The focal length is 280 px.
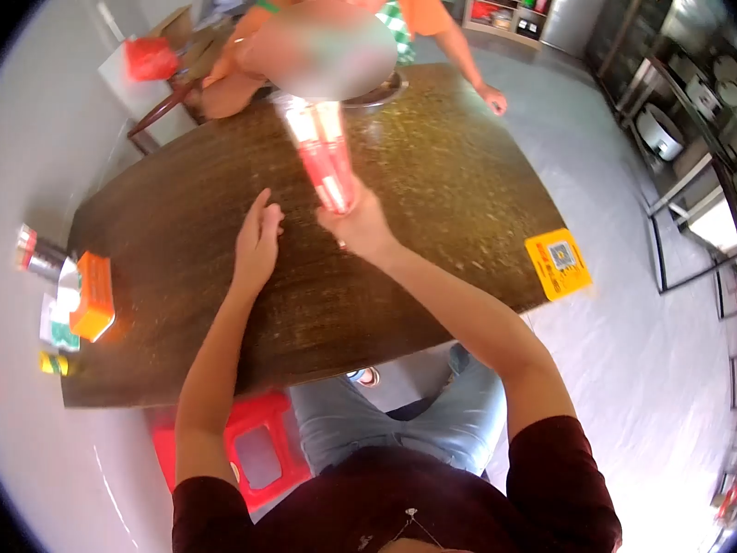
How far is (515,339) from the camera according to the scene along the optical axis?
10.44 inches

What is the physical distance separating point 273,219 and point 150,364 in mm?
326

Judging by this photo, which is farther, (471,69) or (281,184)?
(471,69)

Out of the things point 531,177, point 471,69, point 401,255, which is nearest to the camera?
point 401,255

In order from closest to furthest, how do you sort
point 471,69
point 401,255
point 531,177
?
point 401,255, point 531,177, point 471,69

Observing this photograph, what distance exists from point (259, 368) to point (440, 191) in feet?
1.22

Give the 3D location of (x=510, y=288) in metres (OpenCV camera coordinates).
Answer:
(0.193, 0.017, 0.354)

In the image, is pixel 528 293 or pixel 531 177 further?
pixel 531 177

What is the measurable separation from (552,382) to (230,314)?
0.38 meters

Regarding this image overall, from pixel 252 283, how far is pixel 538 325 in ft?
3.85

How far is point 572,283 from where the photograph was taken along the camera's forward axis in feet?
1.15

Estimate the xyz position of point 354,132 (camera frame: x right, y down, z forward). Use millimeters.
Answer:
(-28, -255, 456)

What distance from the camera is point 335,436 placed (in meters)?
0.53

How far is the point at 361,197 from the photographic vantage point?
1.080 ft

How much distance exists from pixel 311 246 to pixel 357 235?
8.9 cm

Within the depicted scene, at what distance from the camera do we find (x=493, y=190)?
404mm

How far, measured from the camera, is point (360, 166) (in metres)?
0.43

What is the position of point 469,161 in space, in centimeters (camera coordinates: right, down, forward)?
(16.7, -19.4, 42.6)

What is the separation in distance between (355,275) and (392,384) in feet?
2.45

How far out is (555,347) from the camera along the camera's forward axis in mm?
997

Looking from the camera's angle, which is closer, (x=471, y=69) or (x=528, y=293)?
(x=528, y=293)

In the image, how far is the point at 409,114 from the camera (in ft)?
1.52

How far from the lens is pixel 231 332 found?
315 millimetres
